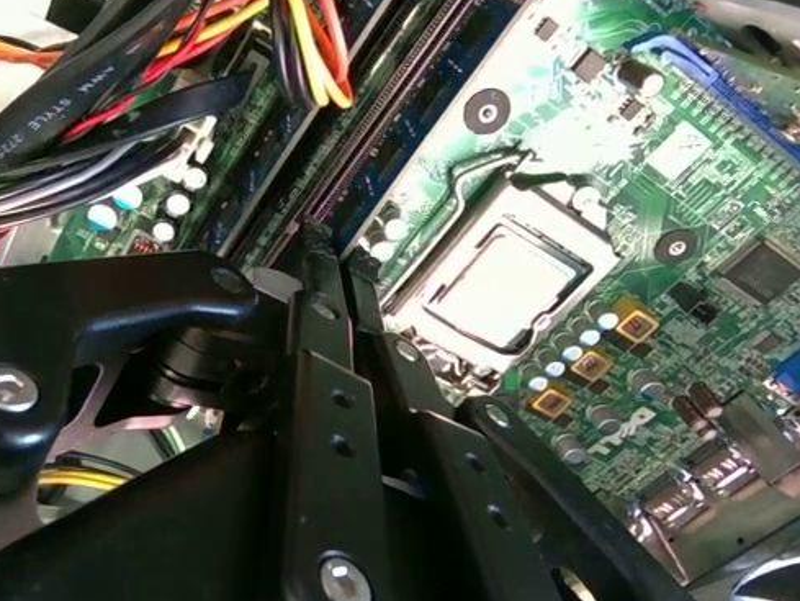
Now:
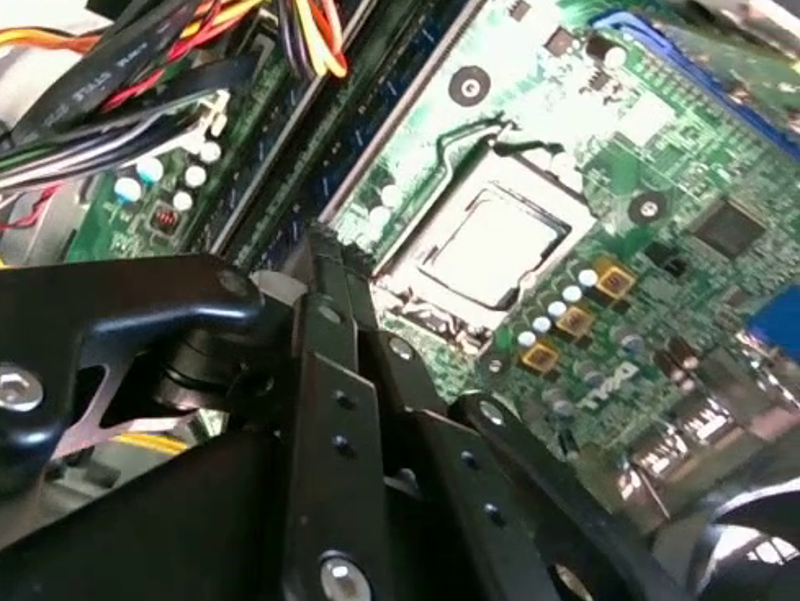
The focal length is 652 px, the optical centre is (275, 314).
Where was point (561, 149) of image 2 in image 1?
[585, 183]
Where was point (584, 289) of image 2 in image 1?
[603, 332]
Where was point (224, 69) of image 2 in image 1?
[209, 93]
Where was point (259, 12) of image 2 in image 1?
[252, 25]
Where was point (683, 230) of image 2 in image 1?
[712, 271]
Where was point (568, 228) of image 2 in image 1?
[589, 267]
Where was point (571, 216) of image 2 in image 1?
[593, 255]
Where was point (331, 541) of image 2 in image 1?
on the gripper
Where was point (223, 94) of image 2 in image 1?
[209, 118]
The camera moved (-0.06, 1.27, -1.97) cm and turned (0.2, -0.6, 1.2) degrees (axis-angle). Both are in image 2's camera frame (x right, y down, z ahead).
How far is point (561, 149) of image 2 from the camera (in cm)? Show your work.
Same point in image 1: (585, 183)
Lens distortion: small
Without the rotation = (585, 183) rotated by (-0.2, 0.6, -1.2) degrees = (590, 178)
Shift in x = 590 - 561 = 29 px
Pixels from centre = 590 - 275 = 315 px
Depth = (focal length × move right - pixels from centre × move ahead) / shift = (652 × (-0.06) - 315 × (-1.97)) / 29 = (-39.12 - (-620.55)) / 29 = 581.43 / 29 = 20.0 cm
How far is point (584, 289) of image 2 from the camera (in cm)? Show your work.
Same point in image 1: (603, 332)
Lens distortion: small
Without the rotation = (603, 332) rotated by (-0.2, 0.6, -1.2) degrees = (612, 327)
Shift in y = 327 - 289 = 38 px
Pixels from centre = 327 - 314 = 13 px
Depth = (focal length × move down - pixels from centre × move ahead) / shift = (652 × 1.27 - 13 × (-1.97)) / 38 = (828.04 - (-25.61)) / 38 = 853.65 / 38 = 22.5 cm
